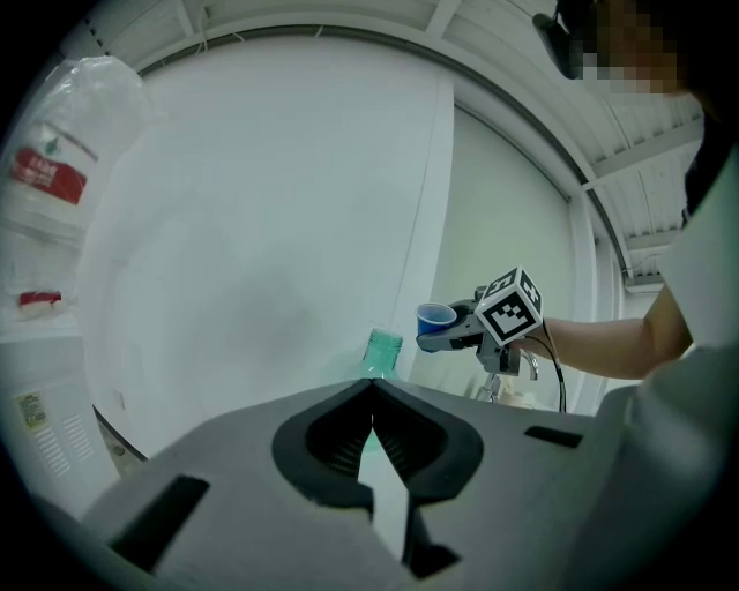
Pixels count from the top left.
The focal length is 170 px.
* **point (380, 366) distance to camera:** 12 inches.
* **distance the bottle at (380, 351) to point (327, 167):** 20 inches.
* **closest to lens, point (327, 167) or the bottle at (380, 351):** The bottle at (380, 351).
